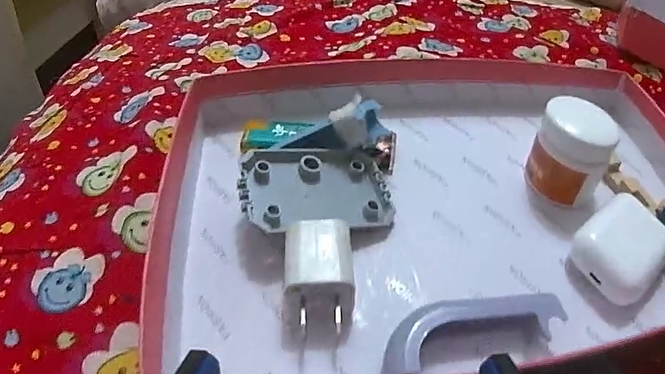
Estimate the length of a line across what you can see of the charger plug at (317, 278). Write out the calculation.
Physical size ~ 2.4 cm
Edges: (284, 279), (353, 277)
Size in the image = sqrt((353 - 284)**2 + (279 - 277)**2) = 69 px
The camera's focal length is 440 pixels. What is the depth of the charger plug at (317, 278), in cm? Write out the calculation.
Distance from the camera = focal length * physical size / size in the image = 440 * 2.4 / 69 = 15.3 cm
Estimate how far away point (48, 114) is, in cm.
30.3
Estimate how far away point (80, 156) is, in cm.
23.7
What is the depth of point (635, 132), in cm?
24.4
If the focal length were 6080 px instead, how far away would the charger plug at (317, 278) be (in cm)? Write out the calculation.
Distance from the camera = focal length * physical size / size in the image = 6080 * 2.4 / 69 = 211.5 cm
